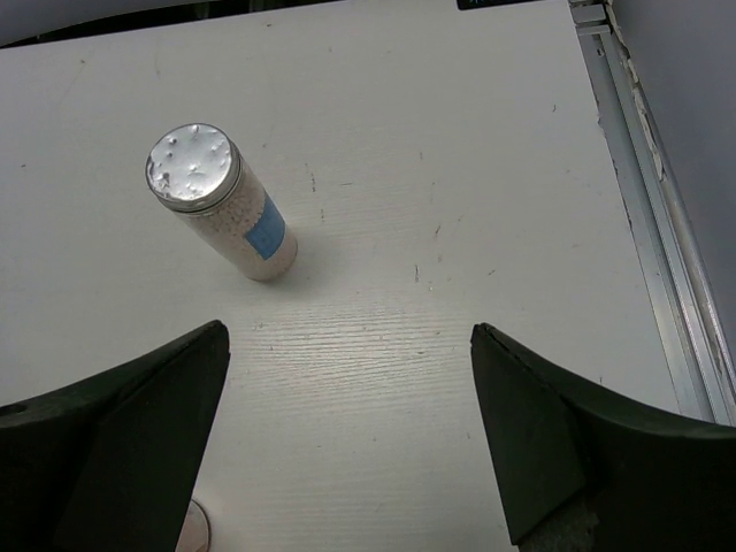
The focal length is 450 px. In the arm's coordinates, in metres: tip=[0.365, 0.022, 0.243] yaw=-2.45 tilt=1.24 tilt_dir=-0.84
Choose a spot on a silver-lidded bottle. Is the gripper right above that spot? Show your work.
Silver-lidded bottle: pixel (200, 177)
Spot straight below the gripper: (393, 399)
Offset right in the image ≈ -0.105 m
Offset up in the image ≈ 0.116 m
Image right, in the arm's axes = (cos(yaw), sin(yaw)) = (cos(-2.45), sin(-2.45)) = (-0.770, -0.638)
Image up, in the arm's axes = (-sin(yaw), cos(yaw)) = (0.638, -0.770)
Move = offset right × image right + offset up × image up = -0.105 × (-0.770, -0.638) + 0.116 × (0.638, -0.770) = (0.155, -0.022) m
Target = tip + move = (0.365, 0.022) + (0.155, -0.022) = (0.520, 0.000) m
Length of the move = √(0.155² + (-0.022)²) = 0.157 m
Lined up (within 0.02 m)? 0.157 ≥ 0.02, so no
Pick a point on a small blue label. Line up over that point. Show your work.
Small blue label: pixel (265, 236)
Spot straight below the gripper: (393, 399)
Offset right in the image ≈ -0.091 m
Offset up in the image ≈ 0.113 m
Image right, in the arm's axes = (cos(yaw), sin(yaw)) = (cos(-2.45), sin(-2.45)) = (-0.770, -0.638)
Image up, in the arm's axes = (-sin(yaw), cos(yaw)) = (0.638, -0.770)
Move = offset right × image right + offset up × image up = -0.091 × (-0.770, -0.638) + 0.113 × (0.638, -0.770) = (0.142, -0.029) m
Target = tip + move = (0.365, 0.022) + (0.142, -0.029) = (0.507, -0.007) m
Length of the move = √(0.142² + (-0.029)²) = 0.145 m
Lined up to begin with (within 0.02 m)? 0.145 ≥ 0.02, so no
